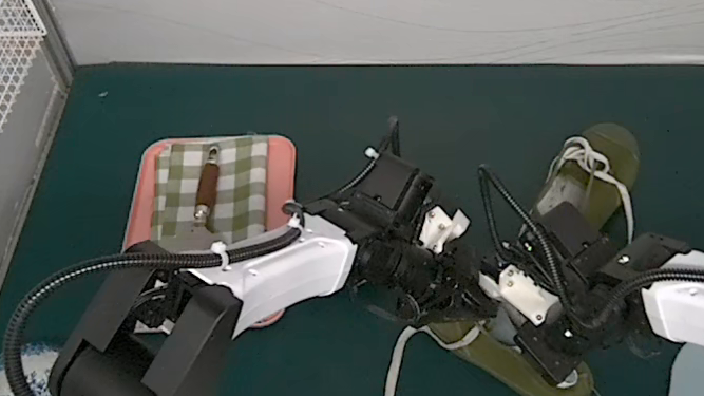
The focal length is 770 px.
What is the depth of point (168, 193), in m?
1.074
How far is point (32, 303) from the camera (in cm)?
47.6
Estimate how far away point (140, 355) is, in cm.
52.3
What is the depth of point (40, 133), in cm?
118.7
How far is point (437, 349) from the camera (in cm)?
90.2
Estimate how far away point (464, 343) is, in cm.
87.9
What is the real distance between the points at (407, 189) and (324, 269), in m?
0.157
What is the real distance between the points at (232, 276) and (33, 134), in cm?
77.8
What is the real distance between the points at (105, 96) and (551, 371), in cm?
80.3
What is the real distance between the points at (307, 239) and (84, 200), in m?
0.560
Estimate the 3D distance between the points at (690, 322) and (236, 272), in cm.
34.9
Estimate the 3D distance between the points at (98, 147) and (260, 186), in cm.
26.6
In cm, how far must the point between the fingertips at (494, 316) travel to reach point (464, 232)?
9.9
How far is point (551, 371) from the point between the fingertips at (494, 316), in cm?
11.1
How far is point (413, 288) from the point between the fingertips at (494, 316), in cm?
12.7
